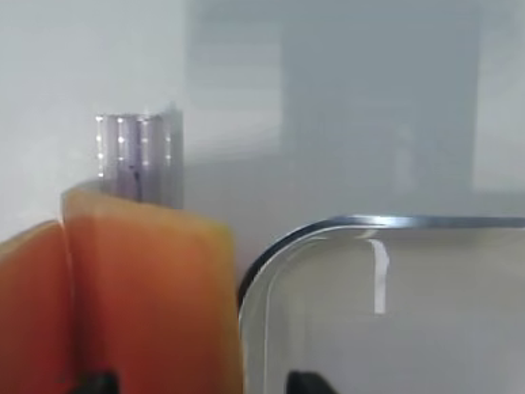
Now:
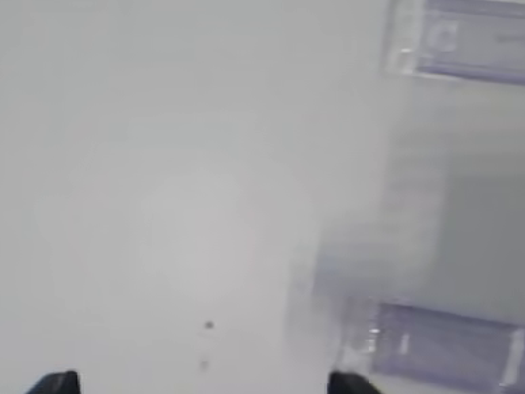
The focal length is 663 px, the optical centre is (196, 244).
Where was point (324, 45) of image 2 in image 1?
out of view
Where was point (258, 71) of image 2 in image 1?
out of view
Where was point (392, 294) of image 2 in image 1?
out of view
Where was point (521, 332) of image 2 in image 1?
out of view
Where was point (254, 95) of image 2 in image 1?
out of view
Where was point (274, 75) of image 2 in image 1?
out of view
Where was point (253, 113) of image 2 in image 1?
out of view
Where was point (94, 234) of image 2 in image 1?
out of view
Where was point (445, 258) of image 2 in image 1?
out of view
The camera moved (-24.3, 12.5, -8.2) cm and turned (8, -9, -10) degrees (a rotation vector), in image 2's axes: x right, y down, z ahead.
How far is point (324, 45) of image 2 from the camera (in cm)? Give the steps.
Same point in image 1: out of view, so can't triangulate
Depth ~ 31.6 cm
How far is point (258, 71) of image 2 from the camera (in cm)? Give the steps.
Same point in image 1: out of view, so can't triangulate
Depth ~ 32.3 cm
